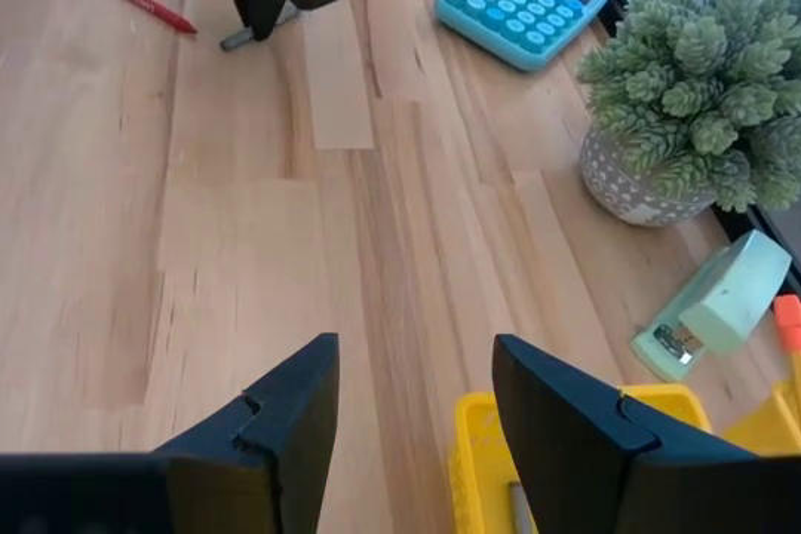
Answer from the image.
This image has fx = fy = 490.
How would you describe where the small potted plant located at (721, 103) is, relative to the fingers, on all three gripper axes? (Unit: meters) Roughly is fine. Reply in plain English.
The displacement from the fingertips to the small potted plant located at (721, 103) in the end-effector frame is 0.17 m to the right, 0.05 m up and 0.16 m forward.
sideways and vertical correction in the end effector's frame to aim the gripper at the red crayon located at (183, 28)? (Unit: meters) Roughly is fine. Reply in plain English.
In the tool frame, pointing the fingers straight at the red crayon located at (183, 28) calls for a shift of 0.16 m to the left and 0.10 m up.
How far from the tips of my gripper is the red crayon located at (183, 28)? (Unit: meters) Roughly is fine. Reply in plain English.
Measured from the fingertips, the red crayon located at (183, 28) is 0.36 m away.
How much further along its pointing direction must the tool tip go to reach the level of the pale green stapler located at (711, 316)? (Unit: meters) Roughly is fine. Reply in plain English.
Only counting the approach direction, the pale green stapler located at (711, 316) is forward of the fingertip plane by 0.13 m.
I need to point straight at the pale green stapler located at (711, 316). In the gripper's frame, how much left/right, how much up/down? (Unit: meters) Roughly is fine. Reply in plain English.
To center the pale green stapler located at (711, 316) on the tool axis, the gripper moves 0.16 m to the right and 0.05 m down.
